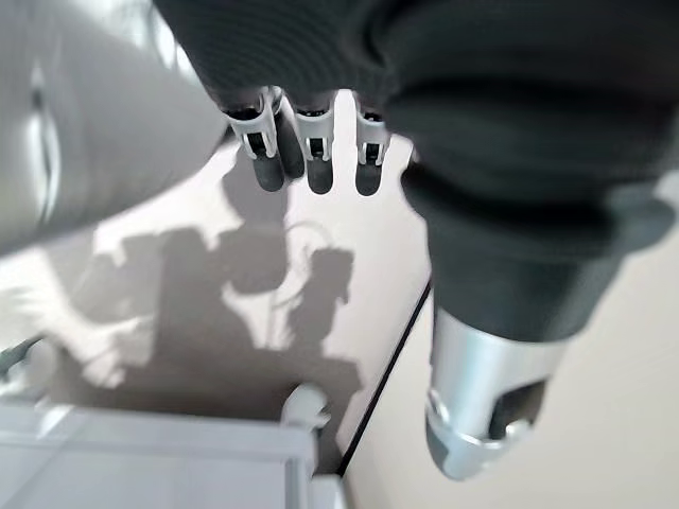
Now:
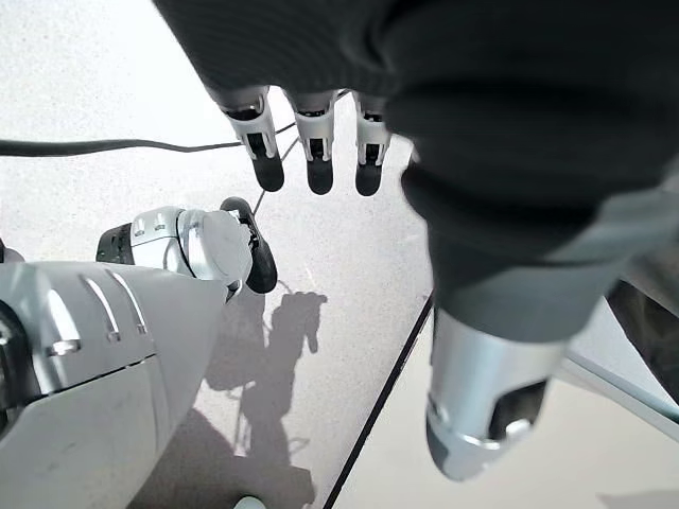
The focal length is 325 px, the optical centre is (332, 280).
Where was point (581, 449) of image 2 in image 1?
[660, 281]
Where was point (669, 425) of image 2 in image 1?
out of view
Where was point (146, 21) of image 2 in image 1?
out of view
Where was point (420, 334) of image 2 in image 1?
hidden
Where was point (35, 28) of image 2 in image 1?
out of view
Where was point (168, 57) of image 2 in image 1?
out of view
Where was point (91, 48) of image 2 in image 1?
out of view
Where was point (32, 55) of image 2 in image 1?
out of view
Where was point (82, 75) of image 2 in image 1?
out of view
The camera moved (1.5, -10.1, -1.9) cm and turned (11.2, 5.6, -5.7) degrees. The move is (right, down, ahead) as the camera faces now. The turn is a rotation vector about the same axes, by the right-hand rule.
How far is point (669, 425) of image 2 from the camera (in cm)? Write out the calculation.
Match in image 1: out of view, so can't triangulate
Estimated depth: about 35.0 cm
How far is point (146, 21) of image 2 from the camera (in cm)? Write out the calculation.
Match in image 1: out of view, so can't triangulate
Estimated depth: about 60.7 cm
